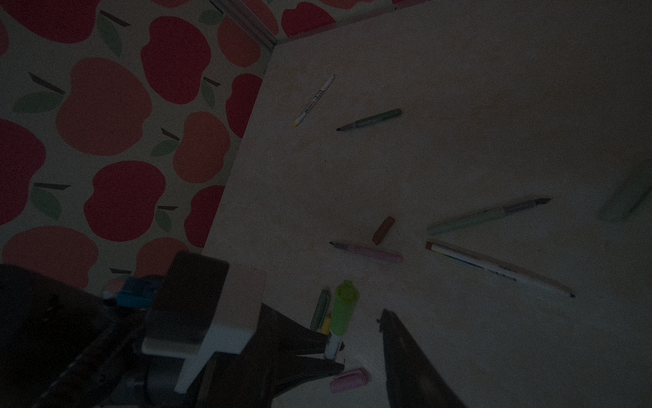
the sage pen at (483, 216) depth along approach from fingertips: 15.5 centimetres
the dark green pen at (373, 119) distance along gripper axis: 32.8 centimetres
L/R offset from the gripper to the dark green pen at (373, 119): 7.8 centimetres to the right
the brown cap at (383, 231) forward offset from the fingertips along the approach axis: 20.5 centimetres
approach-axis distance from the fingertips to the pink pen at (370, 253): 19.6 centimetres
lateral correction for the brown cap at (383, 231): 7.9 centimetres to the right
